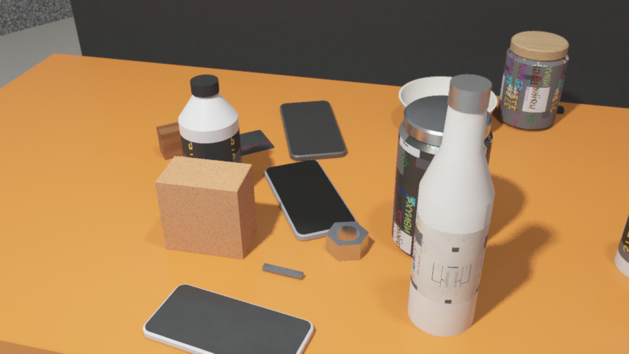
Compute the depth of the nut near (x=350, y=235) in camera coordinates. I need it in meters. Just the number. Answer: 0.681
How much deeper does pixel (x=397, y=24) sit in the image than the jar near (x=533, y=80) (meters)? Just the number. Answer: 0.212
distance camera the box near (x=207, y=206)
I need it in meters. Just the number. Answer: 0.635
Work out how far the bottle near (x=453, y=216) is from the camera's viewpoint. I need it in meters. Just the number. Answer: 0.501
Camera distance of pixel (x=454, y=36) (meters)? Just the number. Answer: 1.037
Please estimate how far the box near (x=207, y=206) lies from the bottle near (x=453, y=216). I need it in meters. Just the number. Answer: 0.251
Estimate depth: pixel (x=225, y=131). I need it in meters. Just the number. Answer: 0.692
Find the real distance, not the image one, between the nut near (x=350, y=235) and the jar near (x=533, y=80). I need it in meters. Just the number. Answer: 0.345
